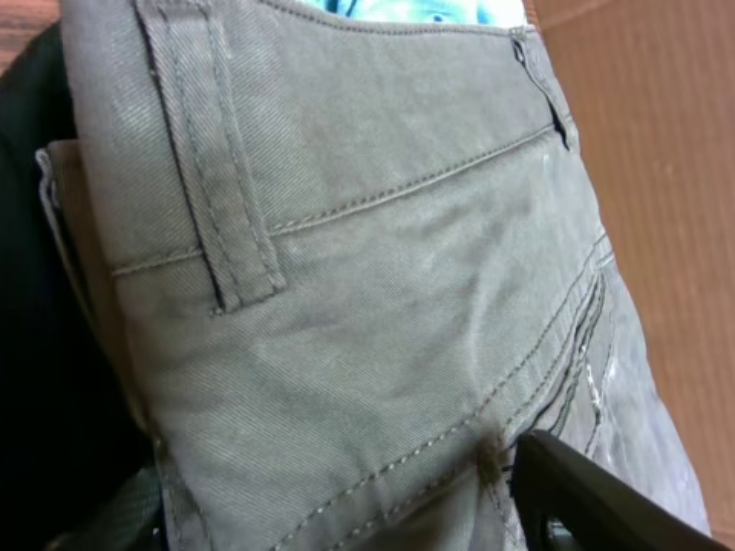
How far into the scene is the spot at pixel (544, 409), counting from the camera? (Unit: cm)
Answer: Approx. 13.6 cm
distance camera the spot at pixel (656, 320)
(Unit: cm)
Answer: Approx. 34.3 cm
Quick one: how much further out is the spot at pixel (412, 195) than the spot at pixel (582, 489)? (Unit: cm)
Answer: Approx. 4.3 cm
Could you estimate how far the spot at pixel (209, 230) is from the camera? (Unit: cm)
Answer: Approx. 7.7 cm
For this image, determine the depth of the spot at pixel (92, 146). (Unit: cm)
Answer: Approx. 7.1 cm
Say the depth of the spot at pixel (130, 268). (Unit: cm)
Answer: Approx. 7.4 cm
In three-dimensional space, how far apart are the spot at pixel (656, 320) and the spot at pixel (582, 489)? (Unit: cm)
Answer: Approx. 31.9 cm
